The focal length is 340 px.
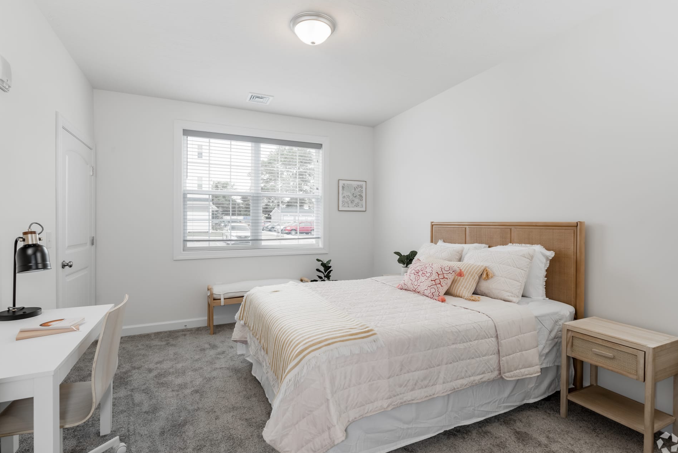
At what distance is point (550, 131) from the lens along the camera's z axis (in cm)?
265

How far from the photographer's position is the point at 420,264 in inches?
115

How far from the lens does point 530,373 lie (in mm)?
2113

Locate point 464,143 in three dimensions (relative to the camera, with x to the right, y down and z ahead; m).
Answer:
(1.27, -0.84, 3.45)

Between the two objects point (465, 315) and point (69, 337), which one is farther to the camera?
point (465, 315)

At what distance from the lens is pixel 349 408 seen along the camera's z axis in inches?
63.7

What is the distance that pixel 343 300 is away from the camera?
8.21 ft

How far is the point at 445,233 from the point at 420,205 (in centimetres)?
57

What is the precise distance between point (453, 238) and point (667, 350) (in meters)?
1.88

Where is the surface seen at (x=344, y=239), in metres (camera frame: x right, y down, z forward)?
(0.08, 0.19, 4.89)

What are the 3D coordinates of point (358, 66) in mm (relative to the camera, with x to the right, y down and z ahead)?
(177, -1441, 3076)

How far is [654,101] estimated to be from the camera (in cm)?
208

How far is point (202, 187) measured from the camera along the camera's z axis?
4.12 metres

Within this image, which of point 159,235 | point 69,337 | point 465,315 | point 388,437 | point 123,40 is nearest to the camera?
point 69,337

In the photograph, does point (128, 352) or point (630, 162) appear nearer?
point (630, 162)

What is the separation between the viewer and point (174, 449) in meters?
1.84

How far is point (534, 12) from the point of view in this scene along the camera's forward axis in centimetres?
229

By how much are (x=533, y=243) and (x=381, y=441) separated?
6.34 ft

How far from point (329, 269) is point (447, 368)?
2.85m

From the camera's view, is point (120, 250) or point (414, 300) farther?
point (120, 250)

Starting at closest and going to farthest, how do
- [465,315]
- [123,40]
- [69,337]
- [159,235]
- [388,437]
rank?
[69,337] → [388,437] → [465,315] → [123,40] → [159,235]

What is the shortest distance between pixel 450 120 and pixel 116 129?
11.8ft

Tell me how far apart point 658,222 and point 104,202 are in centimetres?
474
